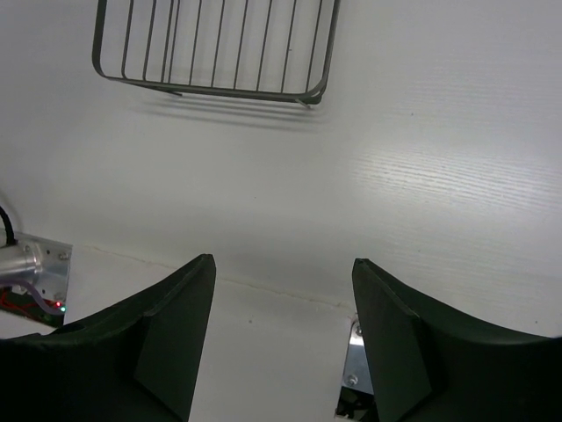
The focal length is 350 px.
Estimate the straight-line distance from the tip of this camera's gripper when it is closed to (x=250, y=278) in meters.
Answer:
0.292

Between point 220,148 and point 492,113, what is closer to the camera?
point 492,113

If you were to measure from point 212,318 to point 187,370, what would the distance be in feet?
1.141

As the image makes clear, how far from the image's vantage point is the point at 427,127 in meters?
0.377

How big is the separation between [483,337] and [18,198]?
641 mm

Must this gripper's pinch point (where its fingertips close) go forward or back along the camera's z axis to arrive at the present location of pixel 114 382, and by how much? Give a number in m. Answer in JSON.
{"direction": "back", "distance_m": 0.085}

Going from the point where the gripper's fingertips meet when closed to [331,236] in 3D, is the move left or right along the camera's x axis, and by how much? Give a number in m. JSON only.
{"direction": "right", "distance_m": 0.054}

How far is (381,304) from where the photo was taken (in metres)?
0.106

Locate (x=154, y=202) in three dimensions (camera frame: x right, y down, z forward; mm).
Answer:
(-179, -17, 463)

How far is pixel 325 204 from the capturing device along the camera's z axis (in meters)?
0.407

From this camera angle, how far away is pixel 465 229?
0.370m

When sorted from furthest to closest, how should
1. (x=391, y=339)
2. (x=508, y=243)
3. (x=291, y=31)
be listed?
(x=291, y=31)
(x=508, y=243)
(x=391, y=339)

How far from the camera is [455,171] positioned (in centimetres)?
37.2

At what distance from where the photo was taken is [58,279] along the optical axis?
0.503 m

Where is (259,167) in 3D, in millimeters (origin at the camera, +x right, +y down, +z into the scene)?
(-34, -59, 426)

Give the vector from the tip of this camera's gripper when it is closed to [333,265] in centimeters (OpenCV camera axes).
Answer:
(5.7, 3.7, 25.8)

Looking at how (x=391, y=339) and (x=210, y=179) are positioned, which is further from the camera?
(x=210, y=179)

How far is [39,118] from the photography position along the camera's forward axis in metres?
0.510

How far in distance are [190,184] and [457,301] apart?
1.137ft

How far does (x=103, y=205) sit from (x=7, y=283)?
18.2 cm

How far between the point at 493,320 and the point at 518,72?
0.858 ft

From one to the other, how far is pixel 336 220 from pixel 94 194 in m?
0.344

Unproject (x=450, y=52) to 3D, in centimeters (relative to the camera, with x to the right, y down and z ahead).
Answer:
(17.7, -17.6, 36.9)

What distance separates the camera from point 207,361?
445 millimetres

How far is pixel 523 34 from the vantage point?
35.2cm

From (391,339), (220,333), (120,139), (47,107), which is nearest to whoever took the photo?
(391,339)

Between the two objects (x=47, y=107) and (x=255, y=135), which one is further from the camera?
(x=47, y=107)
